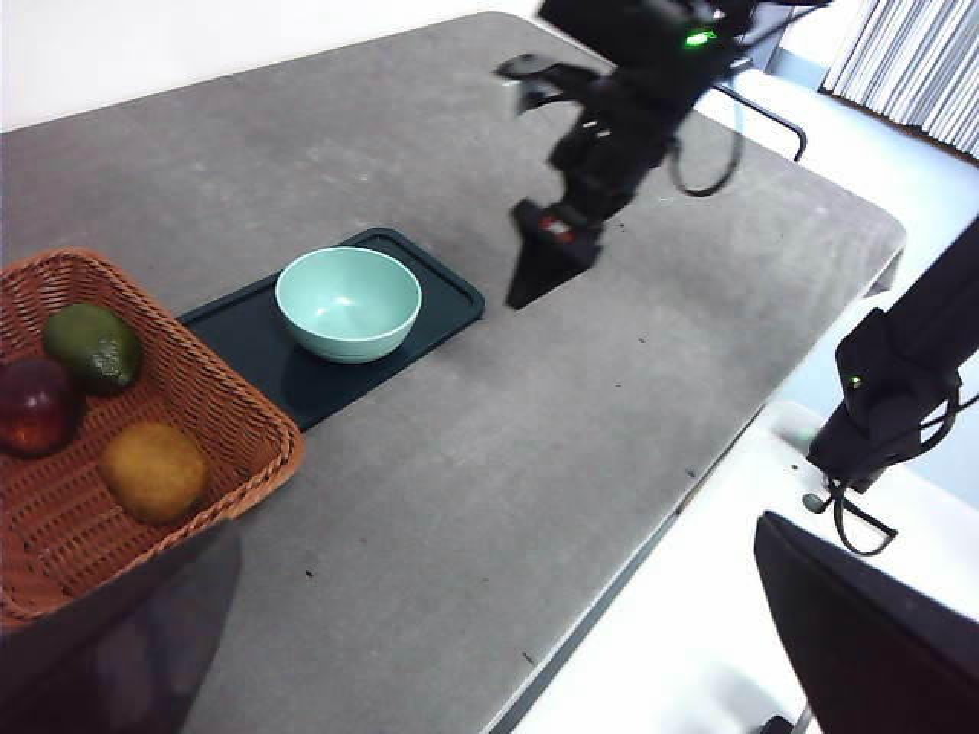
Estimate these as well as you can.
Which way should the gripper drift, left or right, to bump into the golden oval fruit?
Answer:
left
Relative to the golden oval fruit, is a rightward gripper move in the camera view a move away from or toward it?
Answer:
away from
